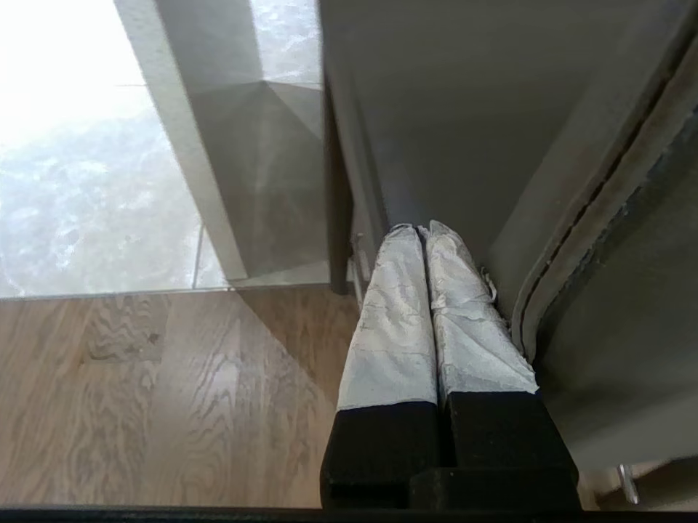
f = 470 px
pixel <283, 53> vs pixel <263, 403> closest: pixel <263, 403>
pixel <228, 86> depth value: 81 centimeters
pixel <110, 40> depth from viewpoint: 135 centimeters
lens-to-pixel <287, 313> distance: 89 centimeters
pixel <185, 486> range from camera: 72 centimeters
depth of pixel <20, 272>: 93 centimeters
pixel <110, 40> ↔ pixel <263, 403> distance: 114 centimeters
